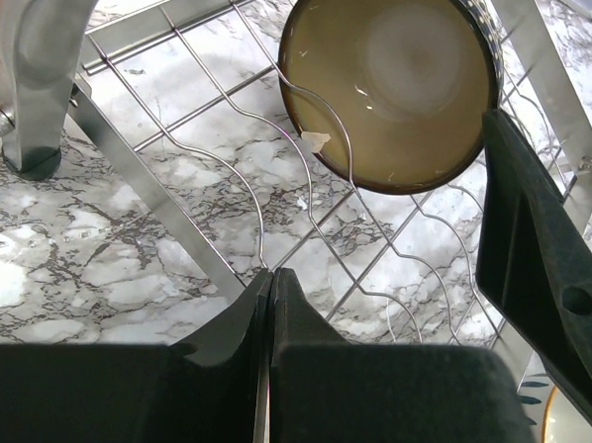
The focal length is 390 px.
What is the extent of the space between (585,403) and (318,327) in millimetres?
89

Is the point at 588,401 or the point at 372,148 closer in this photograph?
the point at 588,401

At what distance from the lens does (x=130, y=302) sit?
197mm

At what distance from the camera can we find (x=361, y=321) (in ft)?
0.912

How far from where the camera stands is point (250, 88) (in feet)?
0.840

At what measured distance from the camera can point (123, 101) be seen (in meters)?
0.211

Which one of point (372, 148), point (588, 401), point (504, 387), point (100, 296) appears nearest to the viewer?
point (504, 387)

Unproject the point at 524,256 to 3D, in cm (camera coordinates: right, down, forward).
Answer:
(8.8, 1.4, 14.8)

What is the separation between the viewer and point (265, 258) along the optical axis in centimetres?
24.4

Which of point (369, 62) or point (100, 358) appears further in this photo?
point (369, 62)

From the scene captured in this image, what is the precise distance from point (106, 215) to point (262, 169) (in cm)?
9.8

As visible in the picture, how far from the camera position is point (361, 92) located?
0.219m

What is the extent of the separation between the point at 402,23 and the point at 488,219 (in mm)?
99

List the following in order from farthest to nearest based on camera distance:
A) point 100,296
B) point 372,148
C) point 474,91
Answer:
point 372,148 → point 100,296 → point 474,91

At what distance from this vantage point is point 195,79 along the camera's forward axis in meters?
0.236

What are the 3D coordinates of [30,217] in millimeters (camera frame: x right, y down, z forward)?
(-125, -2, 179)

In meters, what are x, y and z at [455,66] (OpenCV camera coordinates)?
(0.070, -0.068, 0.170)

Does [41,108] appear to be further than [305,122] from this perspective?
No

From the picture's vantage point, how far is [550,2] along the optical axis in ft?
1.793

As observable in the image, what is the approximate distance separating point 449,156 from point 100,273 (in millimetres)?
181

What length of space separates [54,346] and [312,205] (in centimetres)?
24.0

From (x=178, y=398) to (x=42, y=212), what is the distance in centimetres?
18.3

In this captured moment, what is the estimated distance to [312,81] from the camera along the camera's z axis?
0.214 meters
